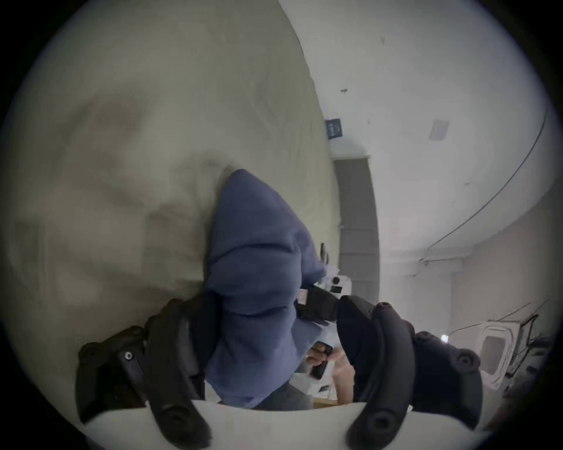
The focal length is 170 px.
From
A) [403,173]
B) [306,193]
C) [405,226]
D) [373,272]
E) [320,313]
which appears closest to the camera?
[320,313]

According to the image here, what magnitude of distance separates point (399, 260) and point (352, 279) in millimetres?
4292

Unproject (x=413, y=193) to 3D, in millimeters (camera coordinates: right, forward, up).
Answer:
(1600, 1582, 391)

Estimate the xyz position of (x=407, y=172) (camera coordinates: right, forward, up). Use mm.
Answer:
(1265, 1317, 539)

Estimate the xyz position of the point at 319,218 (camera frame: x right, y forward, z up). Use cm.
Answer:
(10.7, 47.0, 1.9)

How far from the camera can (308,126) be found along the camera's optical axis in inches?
14.90

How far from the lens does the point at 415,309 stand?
3243 millimetres

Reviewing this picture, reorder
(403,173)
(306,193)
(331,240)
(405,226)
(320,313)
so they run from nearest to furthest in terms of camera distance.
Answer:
(320,313), (306,193), (331,240), (403,173), (405,226)

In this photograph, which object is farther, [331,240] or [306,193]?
[331,240]

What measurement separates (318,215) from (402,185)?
1.668 metres

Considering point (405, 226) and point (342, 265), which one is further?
point (405, 226)

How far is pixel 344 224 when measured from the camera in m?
1.036

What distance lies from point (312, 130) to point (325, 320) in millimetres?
486

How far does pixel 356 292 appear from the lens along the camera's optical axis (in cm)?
85.9

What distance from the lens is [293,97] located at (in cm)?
25.6

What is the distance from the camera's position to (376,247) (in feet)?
3.047

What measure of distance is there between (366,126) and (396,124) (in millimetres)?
246

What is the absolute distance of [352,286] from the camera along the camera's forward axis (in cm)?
87.8

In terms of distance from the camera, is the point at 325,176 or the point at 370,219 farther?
the point at 370,219

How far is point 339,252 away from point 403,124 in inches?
42.45

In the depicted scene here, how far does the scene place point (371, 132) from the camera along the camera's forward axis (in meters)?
1.033

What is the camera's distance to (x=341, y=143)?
3.903 ft

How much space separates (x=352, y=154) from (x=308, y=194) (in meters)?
1.205
